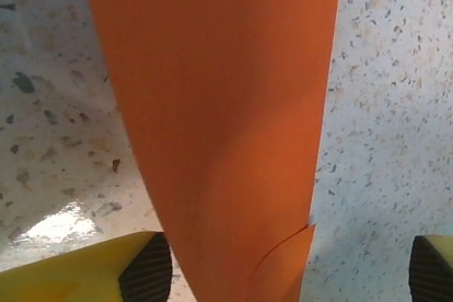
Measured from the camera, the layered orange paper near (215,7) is 10.4 cm away.
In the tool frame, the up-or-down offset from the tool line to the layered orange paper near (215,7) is 4.5 cm up.
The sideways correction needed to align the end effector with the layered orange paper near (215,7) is 1.9 cm left.
